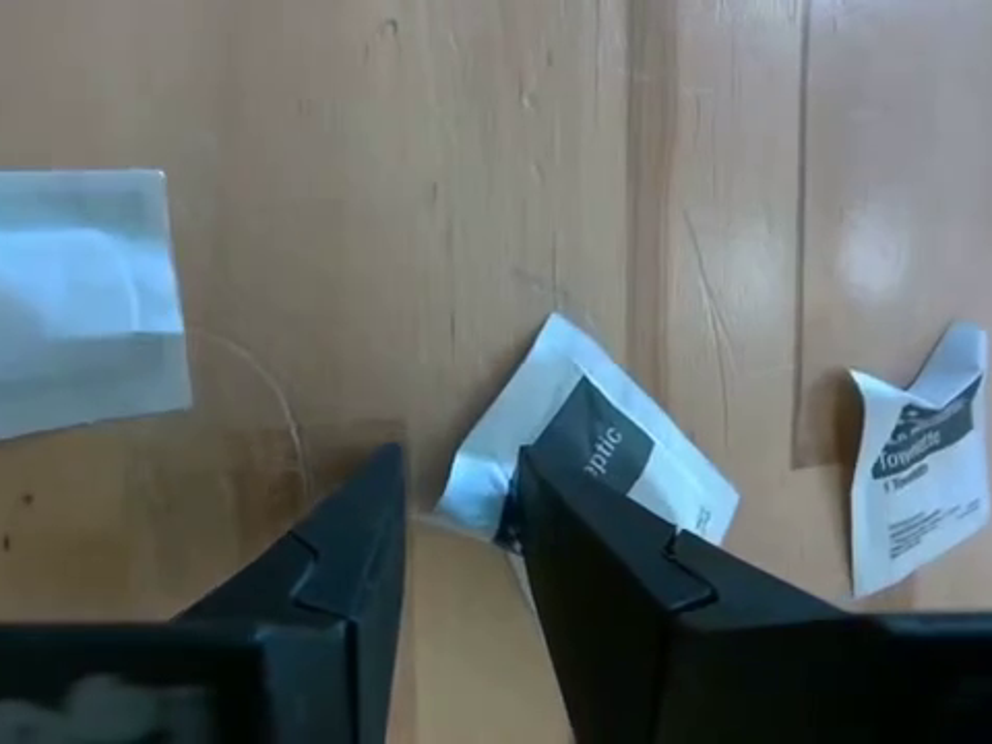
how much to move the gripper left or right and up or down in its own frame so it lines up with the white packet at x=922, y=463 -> Right 110 millimeters, then down 20 millimeters.
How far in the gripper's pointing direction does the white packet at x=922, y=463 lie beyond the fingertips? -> 44 millimeters.
